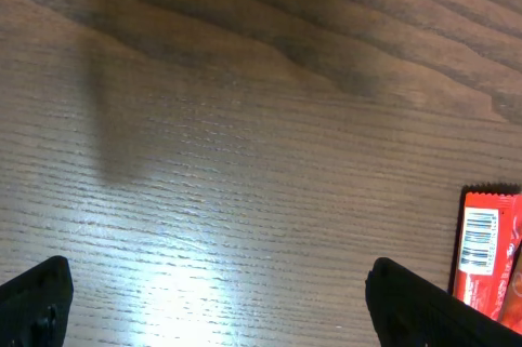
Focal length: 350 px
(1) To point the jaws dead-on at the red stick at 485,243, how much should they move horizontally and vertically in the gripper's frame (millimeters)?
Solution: It's 132 mm to the right and 43 mm down in the gripper's frame.
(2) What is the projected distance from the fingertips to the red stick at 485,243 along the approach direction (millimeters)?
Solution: The red stick at 485,243: 63 mm.
